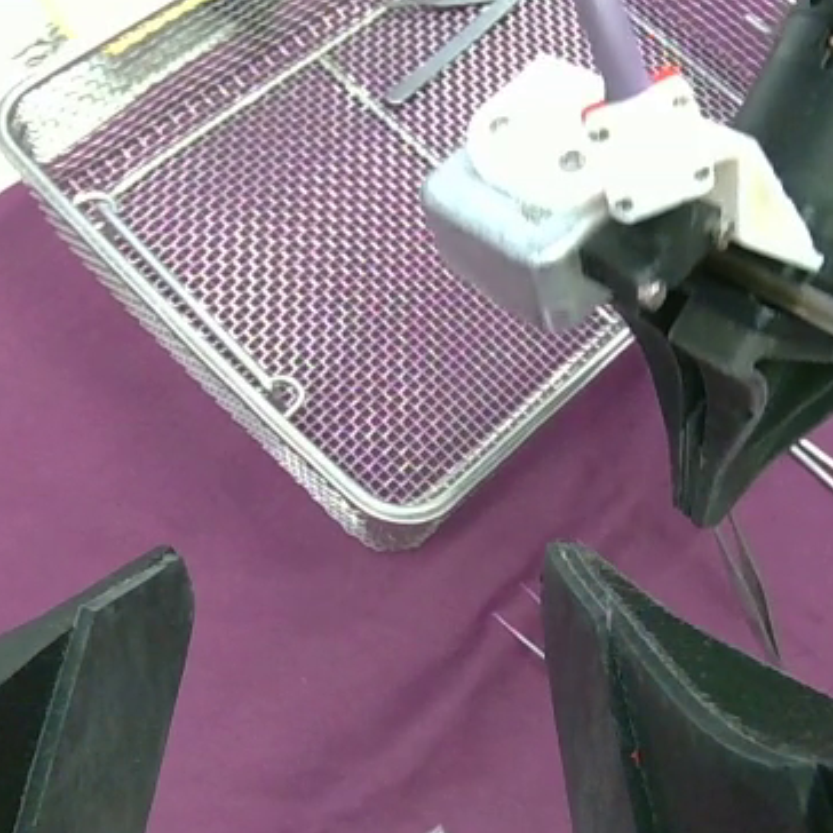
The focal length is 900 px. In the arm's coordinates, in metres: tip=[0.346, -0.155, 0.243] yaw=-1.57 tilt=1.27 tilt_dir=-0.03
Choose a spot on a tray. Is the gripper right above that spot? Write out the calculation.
Tray: pixel (223, 161)
Going straight down, the gripper lands at: (334, 719)
Error right in the picture ≈ -0.060 m
Error up in the picture ≈ 0.260 m
Picture right, in the arm's axes = (cos(yaw), sin(yaw)) = (cos(-1.57), sin(-1.57)) = (0.001, -1.000)
Picture up, in the arm's axes = (-sin(yaw), cos(yaw)) = (1.000, 0.001)
Move = error right * picture right + error up * picture up = -0.060 * (0.001, -1.000) + 0.260 * (1.000, 0.001) = (0.260, 0.060) m
Target = tip + move = (0.346, -0.155) + (0.260, 0.060) = (0.606, -0.095) m
Length of the move = sqrt(0.260^2 + 0.060^2) = 0.267 m
Lined up (within 0.02 m)? 0.267 >= 0.02, so no
